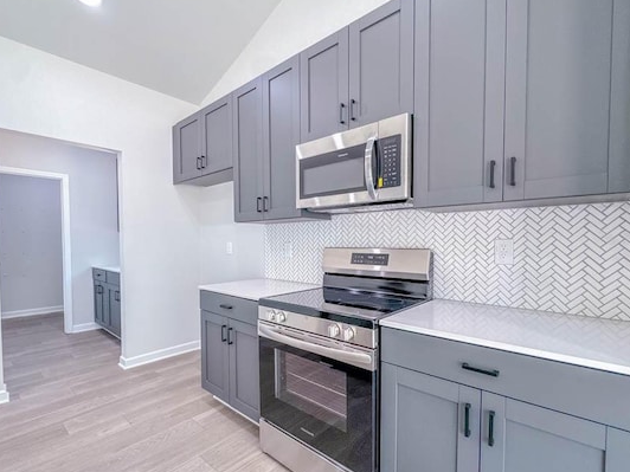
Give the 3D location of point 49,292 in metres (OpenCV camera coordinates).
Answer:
(-4.70, 1.02, 5.62)

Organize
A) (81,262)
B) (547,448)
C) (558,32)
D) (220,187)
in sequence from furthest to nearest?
(81,262)
(220,187)
(558,32)
(547,448)

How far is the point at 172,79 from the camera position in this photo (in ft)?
10.7

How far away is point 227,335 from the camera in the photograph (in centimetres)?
219

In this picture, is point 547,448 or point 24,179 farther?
point 24,179

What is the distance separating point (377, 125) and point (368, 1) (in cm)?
120

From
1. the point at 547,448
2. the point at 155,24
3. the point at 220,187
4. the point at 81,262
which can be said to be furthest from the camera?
the point at 81,262

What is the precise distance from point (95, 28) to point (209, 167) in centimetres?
131

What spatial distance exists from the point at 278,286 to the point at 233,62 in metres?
2.34

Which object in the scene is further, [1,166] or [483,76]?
[1,166]

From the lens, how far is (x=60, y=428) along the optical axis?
2.08 metres

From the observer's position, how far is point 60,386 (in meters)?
2.70

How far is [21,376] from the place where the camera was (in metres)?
2.87

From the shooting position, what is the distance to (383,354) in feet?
4.41

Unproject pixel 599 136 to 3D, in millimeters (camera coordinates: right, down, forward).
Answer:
(1006, -348, 1145)

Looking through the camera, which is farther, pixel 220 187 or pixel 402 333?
pixel 220 187

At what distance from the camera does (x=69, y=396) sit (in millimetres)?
2518

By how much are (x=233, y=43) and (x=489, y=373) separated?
3.31m

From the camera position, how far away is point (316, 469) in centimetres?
155

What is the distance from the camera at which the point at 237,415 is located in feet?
7.44

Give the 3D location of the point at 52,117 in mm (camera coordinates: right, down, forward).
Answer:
(-2174, -973, 2711)

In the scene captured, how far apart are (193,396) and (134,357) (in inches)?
40.0

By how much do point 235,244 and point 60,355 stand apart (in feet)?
7.65
